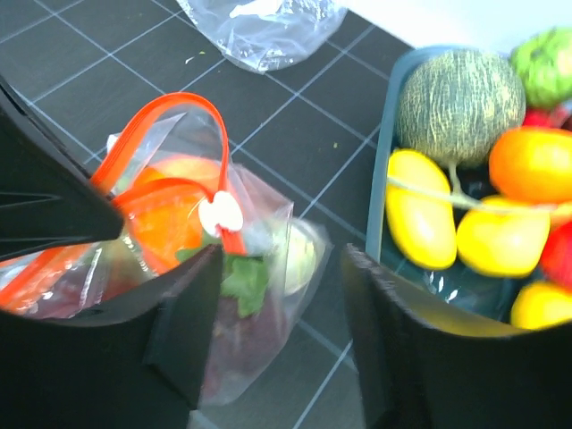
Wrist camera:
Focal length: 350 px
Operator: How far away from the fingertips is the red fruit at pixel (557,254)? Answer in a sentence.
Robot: Distance from the claw tips to the red fruit at pixel (557,254) is estimated at 0.261 m.
